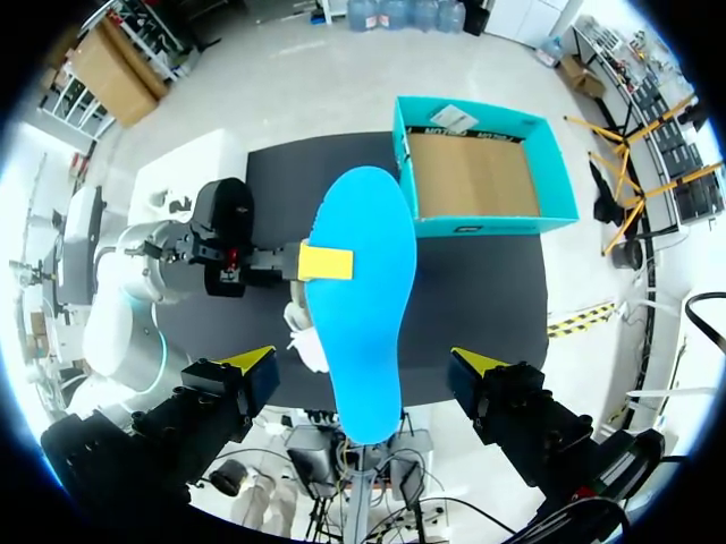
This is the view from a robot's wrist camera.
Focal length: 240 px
**What's the straight distance from the box at column 482, row 170 over to the insole at column 363, row 319, in mm? Digits only.**
557

**To pick up the insole, how wide is it across, in mm? Digits only.**
78

**At what distance from the camera does the shoe appear, in mm? Digits only.**
471

